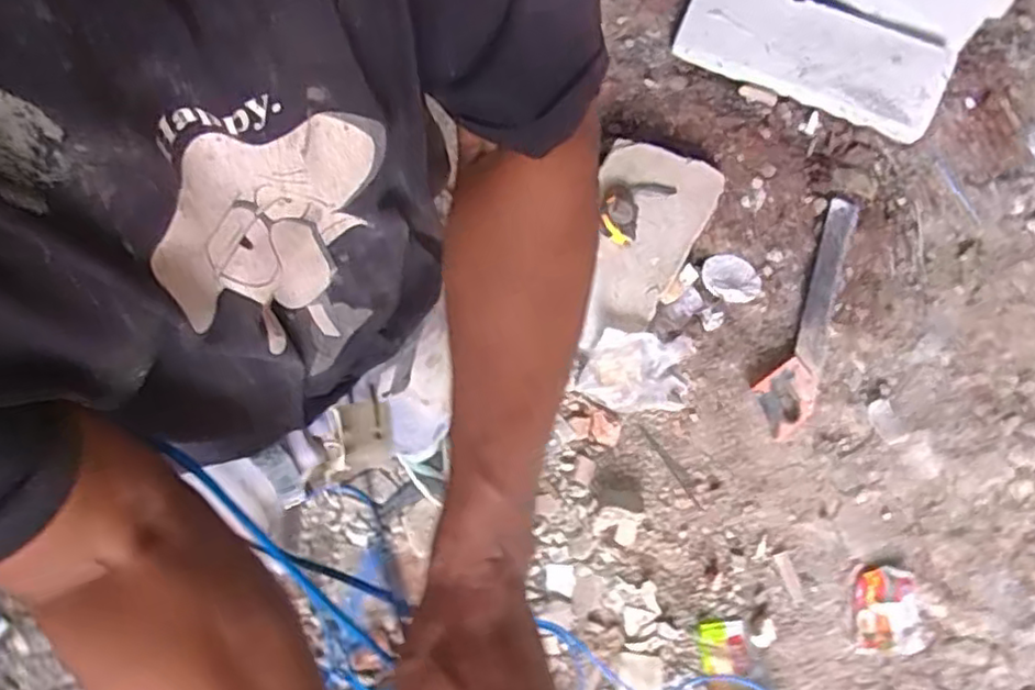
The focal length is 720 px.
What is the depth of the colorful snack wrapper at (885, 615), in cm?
135.0
